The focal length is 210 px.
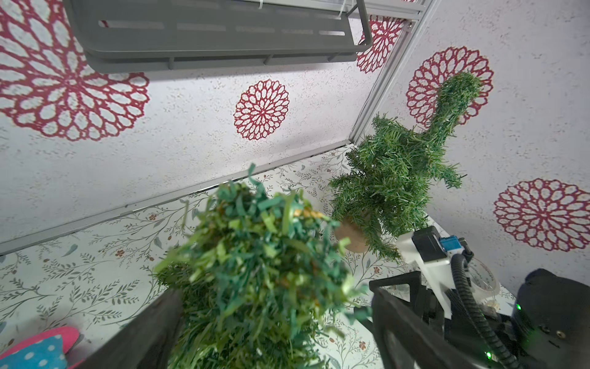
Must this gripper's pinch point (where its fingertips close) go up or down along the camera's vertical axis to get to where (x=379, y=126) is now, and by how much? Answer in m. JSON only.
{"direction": "up", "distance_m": 0.149}

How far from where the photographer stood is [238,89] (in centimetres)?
45.8

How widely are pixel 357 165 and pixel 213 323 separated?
44.2cm

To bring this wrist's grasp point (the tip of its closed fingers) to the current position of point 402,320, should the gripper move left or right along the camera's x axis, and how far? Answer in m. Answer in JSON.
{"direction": "right", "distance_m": 0.041}

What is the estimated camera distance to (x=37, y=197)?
1.341 ft

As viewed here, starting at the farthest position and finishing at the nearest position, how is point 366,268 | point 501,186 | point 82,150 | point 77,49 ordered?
point 501,186
point 366,268
point 82,150
point 77,49

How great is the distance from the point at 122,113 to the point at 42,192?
228mm

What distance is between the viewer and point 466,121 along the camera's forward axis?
22.67 inches

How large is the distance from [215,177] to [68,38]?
1.248ft

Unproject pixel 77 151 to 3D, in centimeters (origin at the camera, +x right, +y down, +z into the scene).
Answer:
(-38.3, -5.5, 38.9)

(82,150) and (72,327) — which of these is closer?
(72,327)

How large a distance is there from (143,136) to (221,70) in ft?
0.671

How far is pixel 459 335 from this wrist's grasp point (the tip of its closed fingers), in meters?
0.252

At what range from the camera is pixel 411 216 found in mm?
355

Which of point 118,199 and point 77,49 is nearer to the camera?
point 77,49

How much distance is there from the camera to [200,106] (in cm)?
44.6

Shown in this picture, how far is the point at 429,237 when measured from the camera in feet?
0.823

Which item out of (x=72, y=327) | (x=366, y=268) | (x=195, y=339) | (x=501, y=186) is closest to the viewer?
(x=195, y=339)

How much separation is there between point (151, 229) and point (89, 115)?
0.787 ft

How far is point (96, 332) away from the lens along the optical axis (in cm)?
34.5

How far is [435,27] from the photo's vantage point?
56.8 cm

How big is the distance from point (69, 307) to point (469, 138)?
0.984 m

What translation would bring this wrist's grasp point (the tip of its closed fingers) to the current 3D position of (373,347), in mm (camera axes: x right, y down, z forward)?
(179, 248, 302)

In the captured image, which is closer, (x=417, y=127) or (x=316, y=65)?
(x=316, y=65)

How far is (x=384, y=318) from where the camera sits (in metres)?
0.080

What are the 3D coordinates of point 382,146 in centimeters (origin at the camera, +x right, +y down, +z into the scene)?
(17.6, -5.8, 35.6)

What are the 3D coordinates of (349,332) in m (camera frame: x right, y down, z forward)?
(0.136, 0.278, 0.406)
